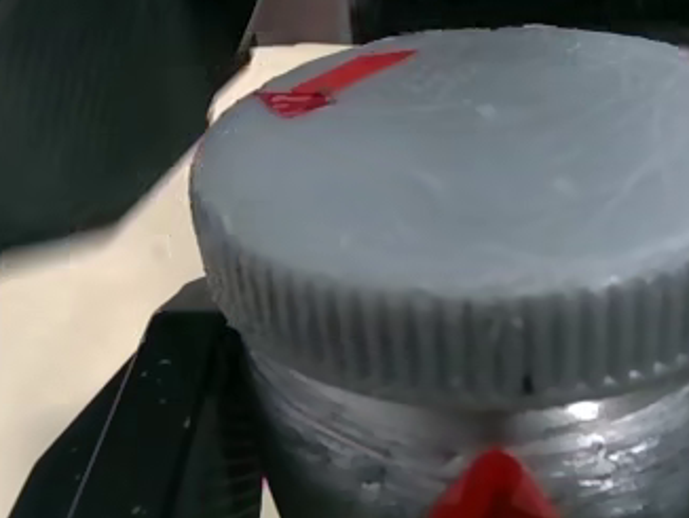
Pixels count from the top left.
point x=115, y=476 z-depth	6.4 centimetres.
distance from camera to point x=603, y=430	5.7 centimetres.
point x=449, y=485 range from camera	6.1 centimetres.
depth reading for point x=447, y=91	7.3 centimetres.
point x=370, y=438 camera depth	6.2 centimetres.
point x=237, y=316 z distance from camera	6.2 centimetres.
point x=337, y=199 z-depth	6.2 centimetres.
